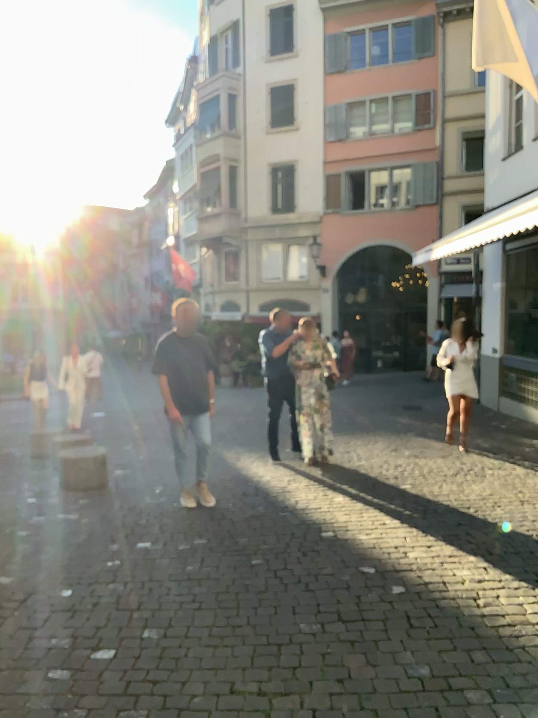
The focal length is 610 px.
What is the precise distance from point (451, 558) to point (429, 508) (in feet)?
3.70

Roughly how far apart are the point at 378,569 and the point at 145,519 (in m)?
1.99

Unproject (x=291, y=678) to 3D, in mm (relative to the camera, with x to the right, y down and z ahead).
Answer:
(98, 1355, 2510)

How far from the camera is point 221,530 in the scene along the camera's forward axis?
178 inches

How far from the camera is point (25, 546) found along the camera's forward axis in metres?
4.12

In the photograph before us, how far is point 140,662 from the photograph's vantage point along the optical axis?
266 centimetres

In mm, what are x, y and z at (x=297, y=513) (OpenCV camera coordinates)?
(236, 1309, 4898)

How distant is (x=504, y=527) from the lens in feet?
14.5

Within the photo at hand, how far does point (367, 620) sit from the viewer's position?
9.84 feet

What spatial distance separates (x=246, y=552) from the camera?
4.04m

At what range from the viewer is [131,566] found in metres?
3.82

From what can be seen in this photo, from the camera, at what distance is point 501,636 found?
2.80 m

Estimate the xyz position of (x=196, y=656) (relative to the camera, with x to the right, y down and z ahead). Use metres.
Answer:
(-0.32, 1.36, 2.70)

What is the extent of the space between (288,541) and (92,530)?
1.48 metres

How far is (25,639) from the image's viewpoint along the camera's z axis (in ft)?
9.47
